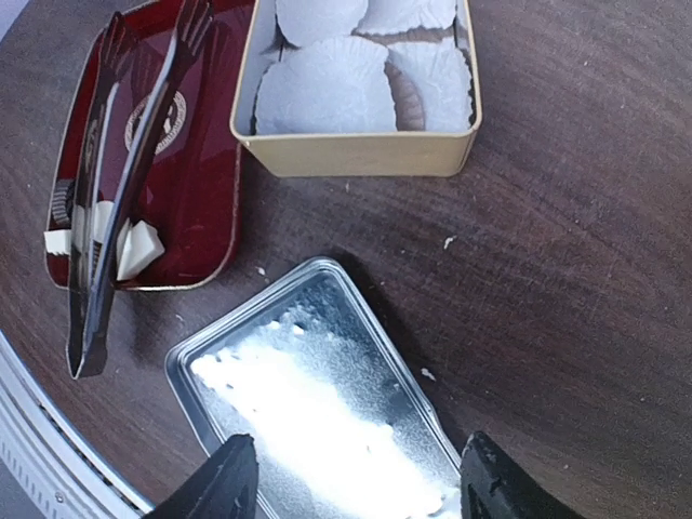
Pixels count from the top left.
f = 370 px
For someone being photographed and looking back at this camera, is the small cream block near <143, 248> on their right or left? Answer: Right
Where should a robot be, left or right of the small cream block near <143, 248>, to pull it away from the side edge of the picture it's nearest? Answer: Right
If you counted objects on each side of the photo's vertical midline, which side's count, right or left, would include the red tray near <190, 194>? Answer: Left
